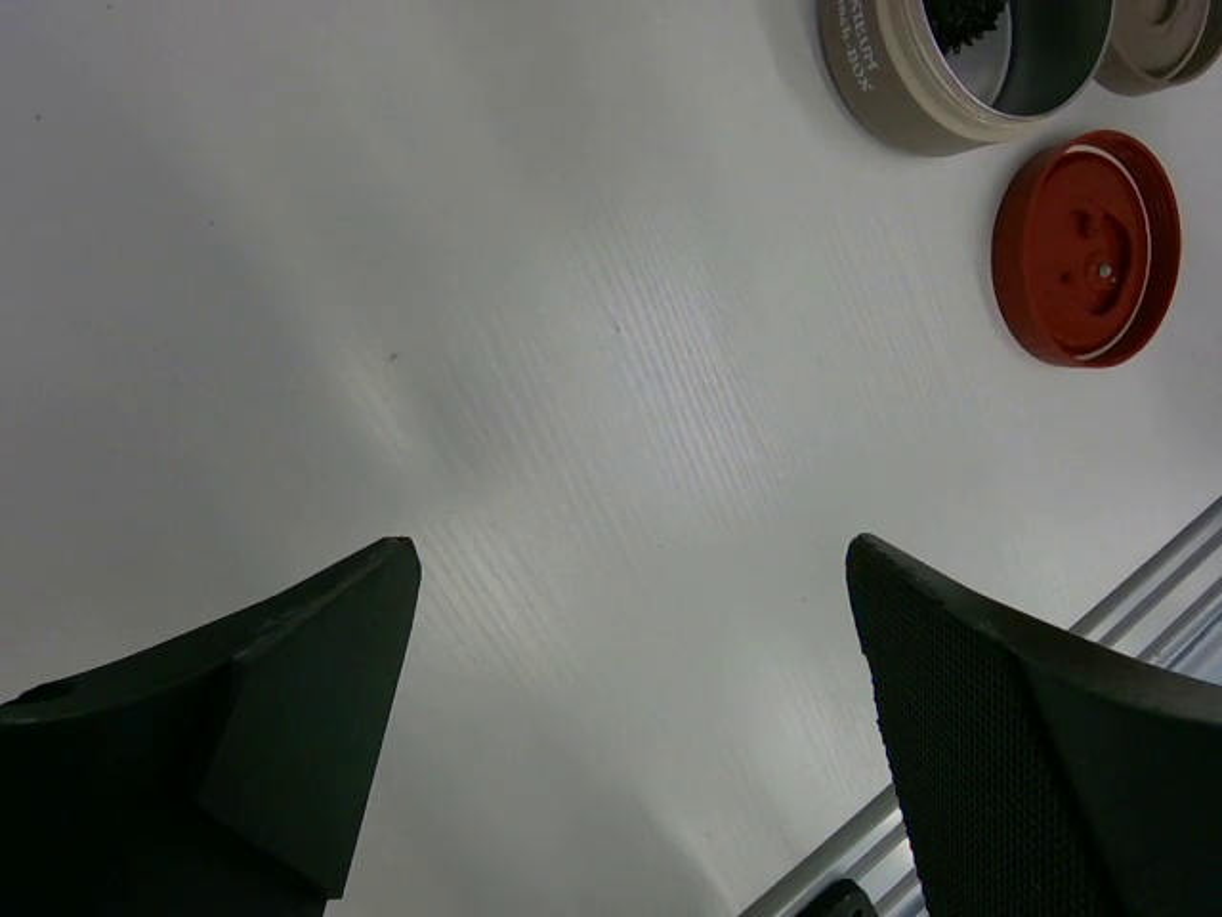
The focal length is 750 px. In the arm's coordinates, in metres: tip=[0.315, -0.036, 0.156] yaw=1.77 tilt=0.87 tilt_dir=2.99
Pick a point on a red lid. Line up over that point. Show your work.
Red lid: pixel (1089, 218)
Spot straight below the gripper: (490, 487)
Offset right in the picture ~ 0.312 m
Offset up in the picture ~ 0.126 m
Picture right, in the arm's axes = (cos(yaw), sin(yaw)) = (cos(1.77), sin(1.77)) = (-0.198, 0.980)
Picture up, in the arm's axes = (-sin(yaw), cos(yaw)) = (-0.980, -0.198)
Move = offset right * picture right + offset up * picture up = 0.312 * (-0.198, 0.980) + 0.126 * (-0.980, -0.198) = (-0.185, 0.281) m
Goal = tip + move = (0.315, -0.036) + (-0.185, 0.281) = (0.130, 0.245) m
Distance to move = sqrt((-0.185)**2 + 0.281**2) = 0.336 m
Lined up to begin with (within 0.02 m)? 0.336 >= 0.02, so no
